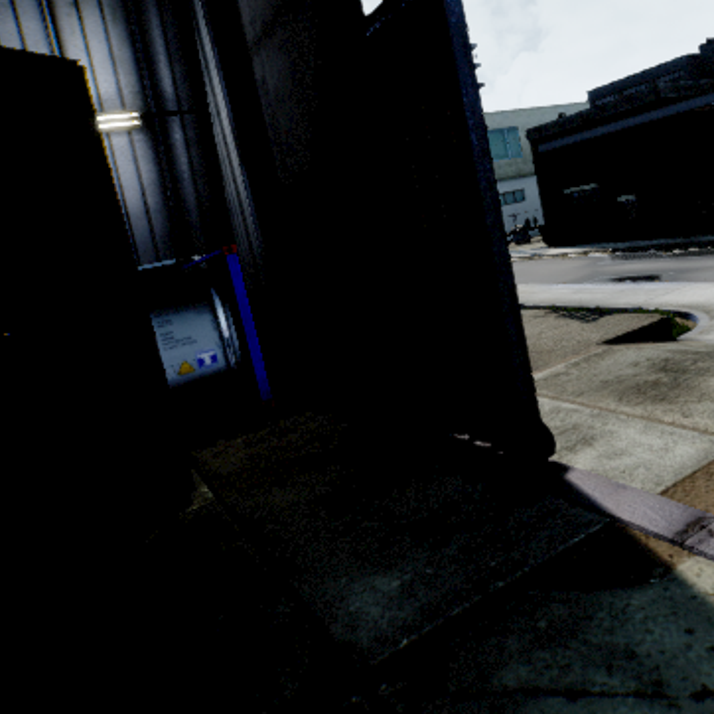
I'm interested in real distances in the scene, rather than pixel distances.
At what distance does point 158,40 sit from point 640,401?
11.9m

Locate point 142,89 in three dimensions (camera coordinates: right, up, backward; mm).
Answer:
(-4350, 5627, -13466)

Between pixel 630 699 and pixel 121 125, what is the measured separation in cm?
1317

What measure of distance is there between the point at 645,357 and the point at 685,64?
26.3 meters

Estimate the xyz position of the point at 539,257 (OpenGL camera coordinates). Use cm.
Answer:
(1028, 564, -3376)

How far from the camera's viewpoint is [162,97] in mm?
13658

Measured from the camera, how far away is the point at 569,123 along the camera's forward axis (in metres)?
31.8

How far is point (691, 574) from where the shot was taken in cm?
436

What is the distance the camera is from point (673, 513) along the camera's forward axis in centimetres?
505

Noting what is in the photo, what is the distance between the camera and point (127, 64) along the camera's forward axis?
13189 mm

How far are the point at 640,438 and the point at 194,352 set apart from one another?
25.5 ft

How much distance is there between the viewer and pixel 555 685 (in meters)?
3.83

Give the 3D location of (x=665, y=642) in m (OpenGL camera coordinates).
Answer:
(1.93, -1.75, -3.86)

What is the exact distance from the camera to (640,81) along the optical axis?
3060cm

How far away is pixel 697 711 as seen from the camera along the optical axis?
3.34 m

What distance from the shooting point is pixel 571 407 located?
26.8 feet
